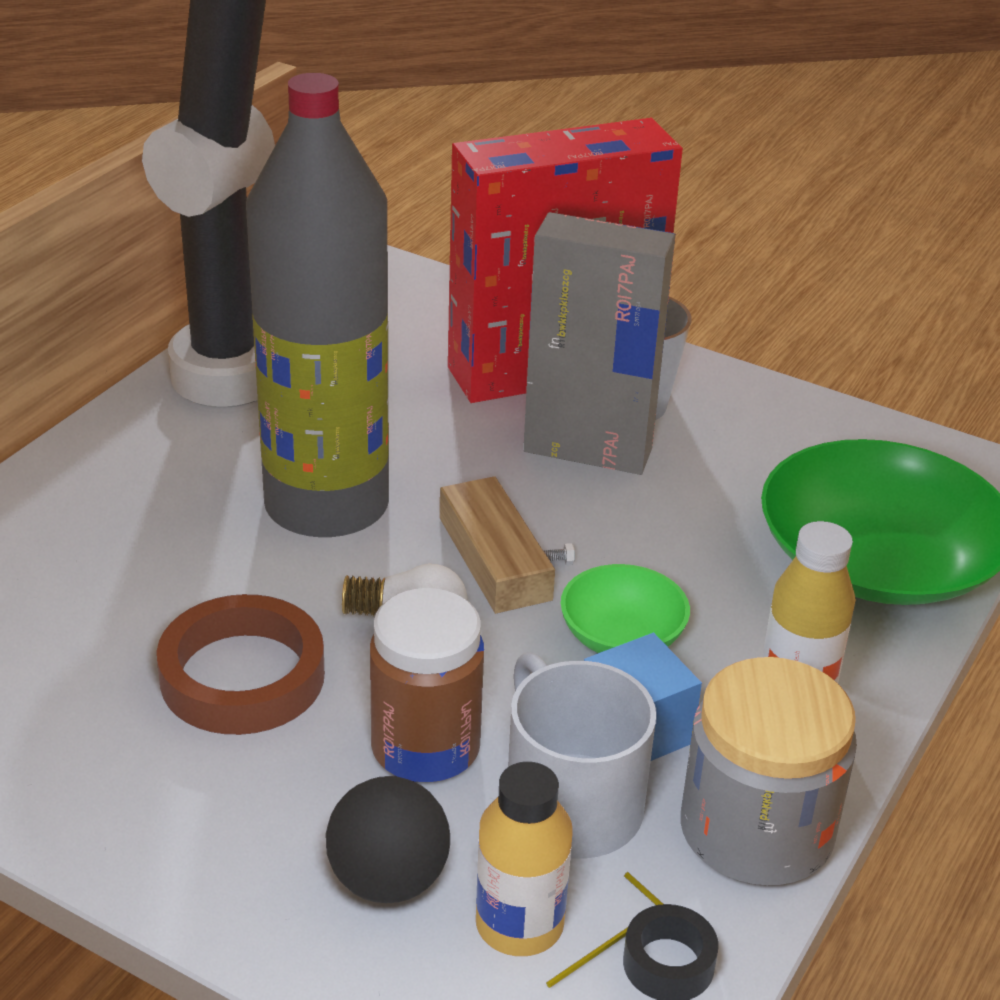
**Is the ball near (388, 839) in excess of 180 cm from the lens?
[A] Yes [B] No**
B

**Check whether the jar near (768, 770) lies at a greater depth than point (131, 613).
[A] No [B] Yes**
A

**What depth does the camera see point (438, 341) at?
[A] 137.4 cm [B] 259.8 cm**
A

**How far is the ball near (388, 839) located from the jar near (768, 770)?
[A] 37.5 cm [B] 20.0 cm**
B

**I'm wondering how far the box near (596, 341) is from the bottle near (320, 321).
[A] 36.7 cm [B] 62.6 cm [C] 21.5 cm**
C

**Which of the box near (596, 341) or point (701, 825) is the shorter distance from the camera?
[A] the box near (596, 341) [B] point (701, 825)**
B

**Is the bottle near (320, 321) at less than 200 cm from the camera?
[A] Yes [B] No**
A

